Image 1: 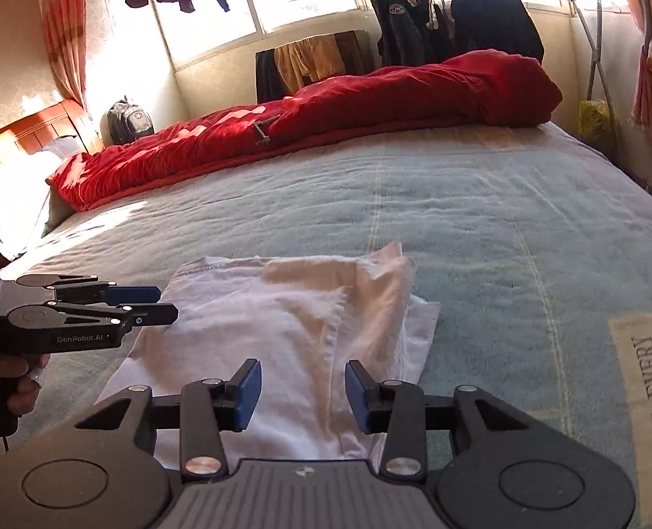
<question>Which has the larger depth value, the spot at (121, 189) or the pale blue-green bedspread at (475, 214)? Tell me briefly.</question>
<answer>The spot at (121, 189).</answer>
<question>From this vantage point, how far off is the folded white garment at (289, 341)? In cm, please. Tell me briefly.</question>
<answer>Roughly 22.0 centimeters.</answer>
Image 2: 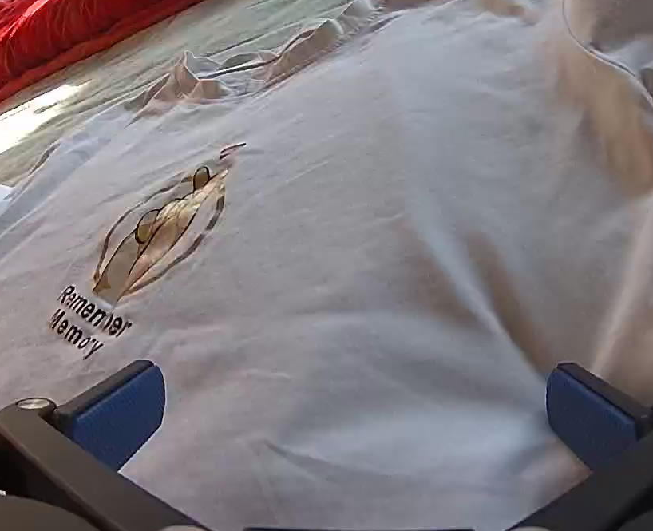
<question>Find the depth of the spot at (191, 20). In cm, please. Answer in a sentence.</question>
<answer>The camera is 66.7 centimeters from the spot at (191, 20).</answer>
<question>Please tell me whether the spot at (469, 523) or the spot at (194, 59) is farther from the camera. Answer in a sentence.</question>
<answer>My answer is the spot at (194, 59).</answer>
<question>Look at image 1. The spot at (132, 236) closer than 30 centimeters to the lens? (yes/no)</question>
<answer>no</answer>
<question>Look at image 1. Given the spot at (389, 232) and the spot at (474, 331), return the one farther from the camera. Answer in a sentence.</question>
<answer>The spot at (389, 232) is farther.</answer>
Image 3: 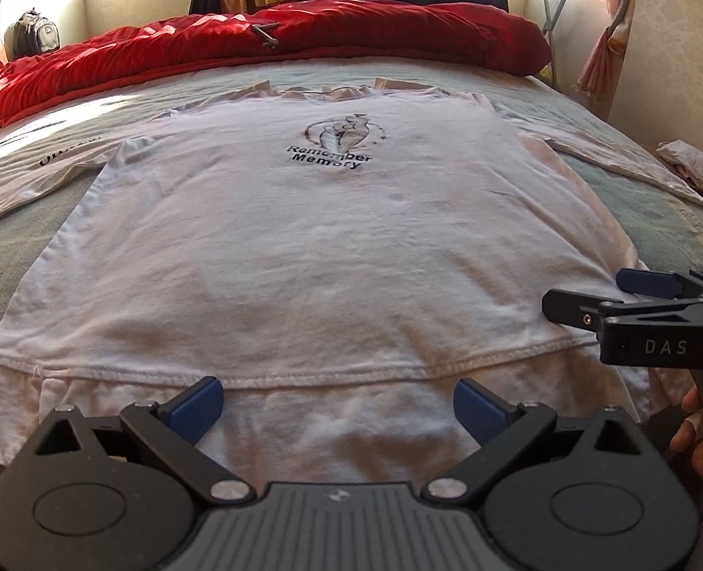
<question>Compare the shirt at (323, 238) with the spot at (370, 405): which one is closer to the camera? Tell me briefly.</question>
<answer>The spot at (370, 405), by the look of it.</answer>
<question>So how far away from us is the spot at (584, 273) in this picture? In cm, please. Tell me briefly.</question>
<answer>Estimated at 21.9 centimeters.</answer>
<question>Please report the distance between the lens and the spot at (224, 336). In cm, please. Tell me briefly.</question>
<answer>Maybe 16.6 centimeters.</answer>
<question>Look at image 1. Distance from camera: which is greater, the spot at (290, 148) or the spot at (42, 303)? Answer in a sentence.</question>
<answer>The spot at (290, 148) sits farther back.</answer>
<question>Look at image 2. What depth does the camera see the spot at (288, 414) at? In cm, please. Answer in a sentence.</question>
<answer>The depth is 16.9 centimeters.</answer>
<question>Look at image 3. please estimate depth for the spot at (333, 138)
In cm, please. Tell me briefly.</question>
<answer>Somewhere near 33.2 centimeters.</answer>
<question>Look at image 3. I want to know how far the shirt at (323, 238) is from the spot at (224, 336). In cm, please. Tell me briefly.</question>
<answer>Somewhere around 8.7 centimeters.</answer>
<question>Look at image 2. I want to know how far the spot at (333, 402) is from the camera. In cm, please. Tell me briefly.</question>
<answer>Depth: 16.5 centimeters.</answer>
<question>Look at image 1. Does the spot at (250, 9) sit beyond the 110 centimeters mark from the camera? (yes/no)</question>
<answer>yes</answer>
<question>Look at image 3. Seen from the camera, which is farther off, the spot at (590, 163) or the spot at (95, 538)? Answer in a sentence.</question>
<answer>The spot at (590, 163) is farther.</answer>
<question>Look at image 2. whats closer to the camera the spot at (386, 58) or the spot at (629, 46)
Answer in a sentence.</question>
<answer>I'd say the spot at (629, 46).</answer>
